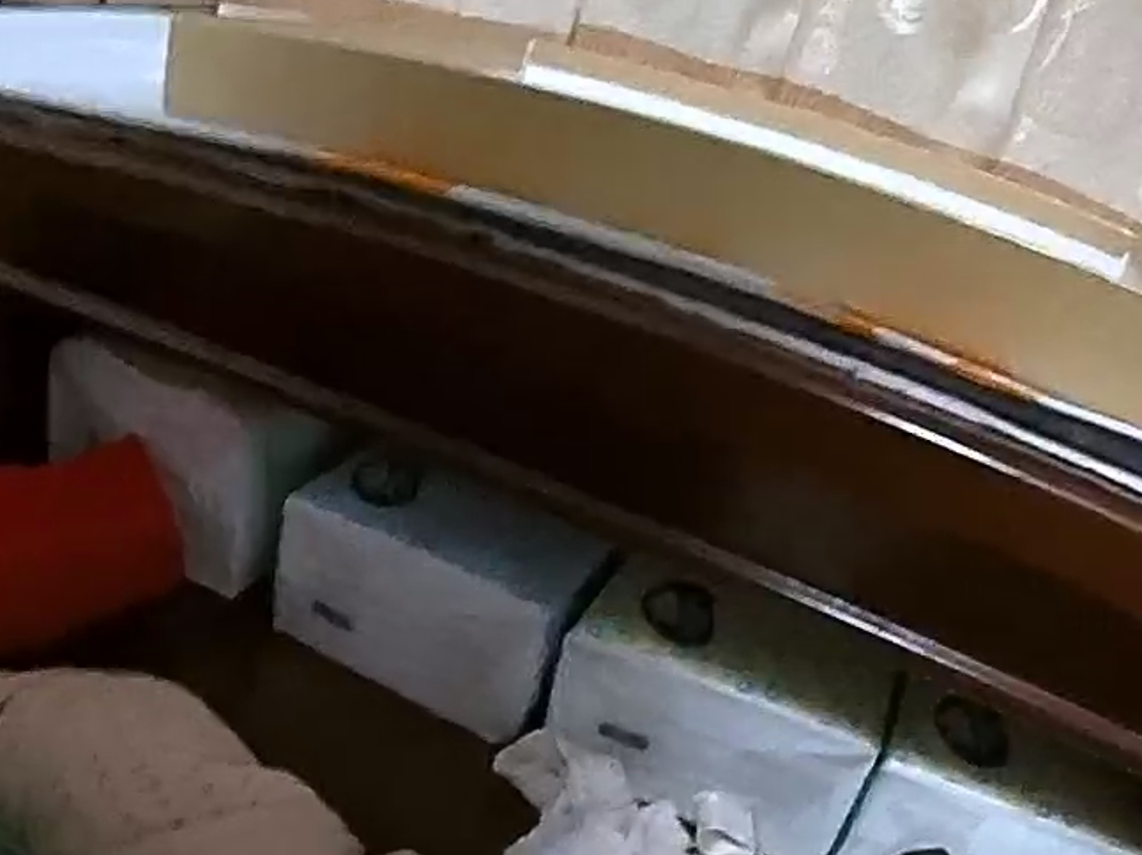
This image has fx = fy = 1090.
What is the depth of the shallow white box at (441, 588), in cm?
33.1
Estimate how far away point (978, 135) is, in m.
0.638
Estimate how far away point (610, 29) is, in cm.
73.4
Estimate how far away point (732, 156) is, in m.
0.227
